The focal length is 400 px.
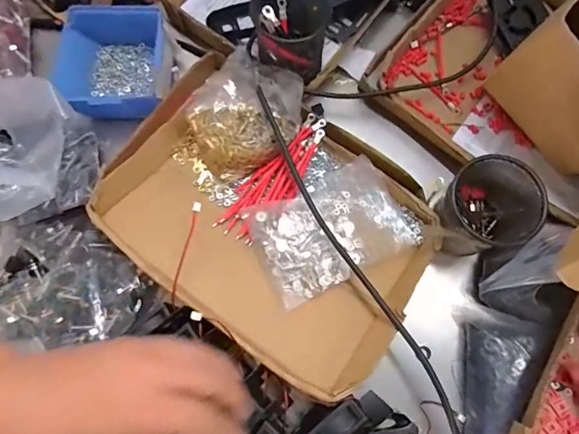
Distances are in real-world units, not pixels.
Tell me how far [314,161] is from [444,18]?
0.259 meters

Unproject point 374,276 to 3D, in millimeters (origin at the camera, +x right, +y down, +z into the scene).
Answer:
(91, 64, 434)

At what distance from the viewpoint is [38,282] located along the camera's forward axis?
1.479 feet

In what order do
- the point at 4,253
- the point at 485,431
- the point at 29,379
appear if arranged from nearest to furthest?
1. the point at 29,379
2. the point at 485,431
3. the point at 4,253

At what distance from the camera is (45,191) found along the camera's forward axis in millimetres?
367

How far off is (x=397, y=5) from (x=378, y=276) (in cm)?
37.2

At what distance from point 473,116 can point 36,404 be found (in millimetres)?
500

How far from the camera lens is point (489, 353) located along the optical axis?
408 millimetres

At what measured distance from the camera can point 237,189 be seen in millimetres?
473

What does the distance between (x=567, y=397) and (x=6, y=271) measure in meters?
0.603

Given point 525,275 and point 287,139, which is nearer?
point 525,275

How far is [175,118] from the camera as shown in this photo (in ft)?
1.562

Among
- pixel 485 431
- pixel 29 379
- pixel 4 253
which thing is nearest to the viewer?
pixel 29 379

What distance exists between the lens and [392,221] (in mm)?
449

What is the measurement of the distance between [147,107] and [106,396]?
343 millimetres

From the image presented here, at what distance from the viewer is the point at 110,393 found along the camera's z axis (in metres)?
0.230

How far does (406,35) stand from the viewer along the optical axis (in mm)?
497

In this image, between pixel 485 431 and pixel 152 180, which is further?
pixel 152 180

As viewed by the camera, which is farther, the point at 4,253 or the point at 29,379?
the point at 4,253

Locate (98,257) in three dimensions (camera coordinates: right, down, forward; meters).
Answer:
(-0.212, 0.044, 0.449)

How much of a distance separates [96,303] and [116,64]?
0.312m

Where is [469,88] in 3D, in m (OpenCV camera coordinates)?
(0.223, -0.160, 0.495)

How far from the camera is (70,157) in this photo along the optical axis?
0.435 m
